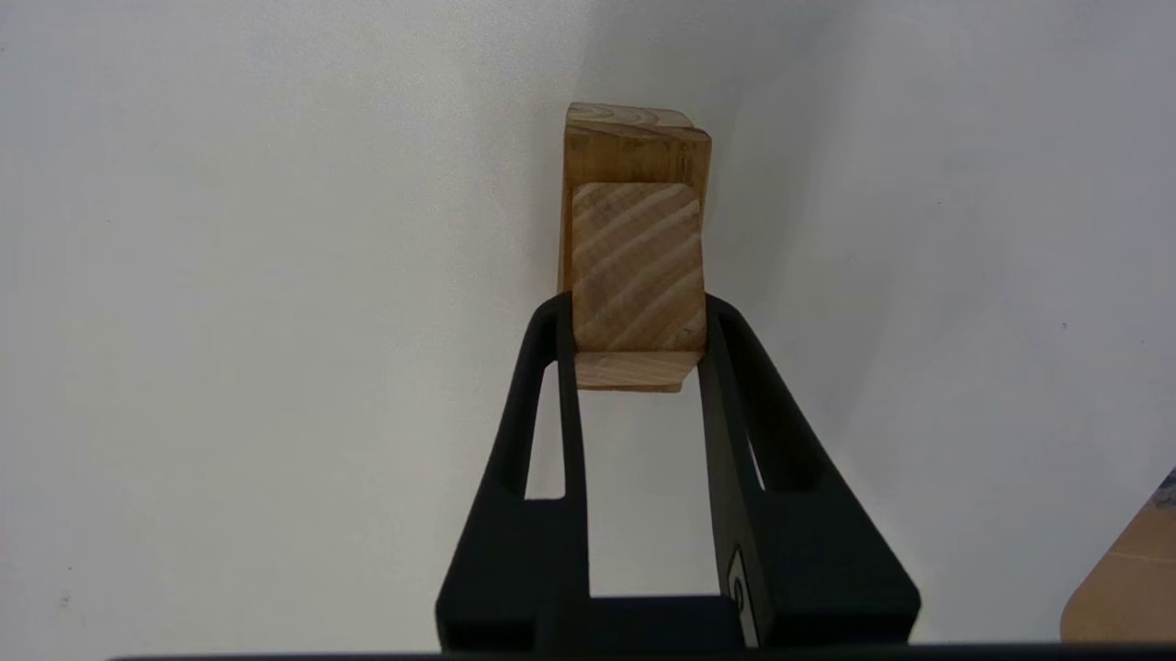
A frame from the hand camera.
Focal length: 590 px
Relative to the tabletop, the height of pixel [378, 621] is 0 millimeters.
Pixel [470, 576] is 117 millimeters above the tabletop.
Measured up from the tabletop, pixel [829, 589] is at 120 millimeters.
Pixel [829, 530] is 111 millimeters above the tabletop.
